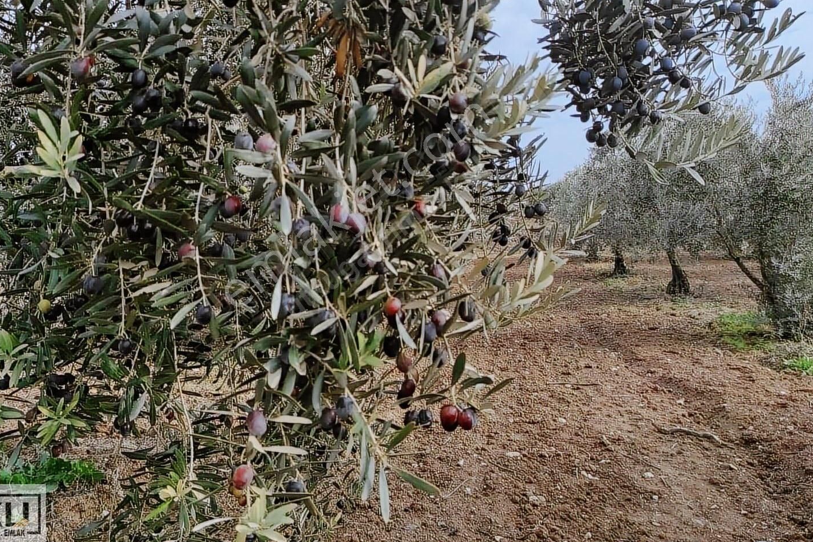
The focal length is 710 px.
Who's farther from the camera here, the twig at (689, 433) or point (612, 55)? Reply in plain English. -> Of the twig at (689, 433) and point (612, 55), the camera is farther from the twig at (689, 433).
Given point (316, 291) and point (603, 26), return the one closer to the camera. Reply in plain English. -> Between point (316, 291) and point (603, 26), the one more in the foreground is point (316, 291).
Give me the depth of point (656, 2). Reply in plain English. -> The camera sees point (656, 2) at a depth of 2.02 m.
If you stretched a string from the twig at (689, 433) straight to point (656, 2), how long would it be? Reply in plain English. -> The vector from the twig at (689, 433) to point (656, 2) has a length of 2.26 m.
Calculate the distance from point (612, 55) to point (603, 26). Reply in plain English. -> The straight-line distance between point (612, 55) and point (603, 26) is 0.09 m.
